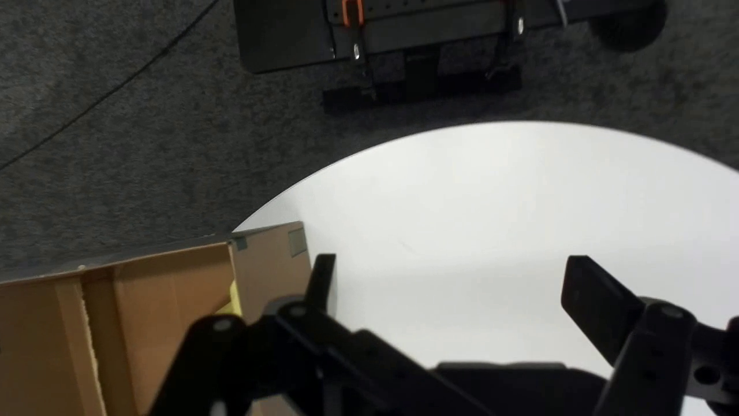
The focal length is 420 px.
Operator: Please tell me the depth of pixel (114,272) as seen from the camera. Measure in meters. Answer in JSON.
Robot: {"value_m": 0.717}
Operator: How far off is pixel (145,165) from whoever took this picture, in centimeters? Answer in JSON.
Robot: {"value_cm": 153.4}
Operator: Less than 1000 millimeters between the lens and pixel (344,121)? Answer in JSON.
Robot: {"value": false}
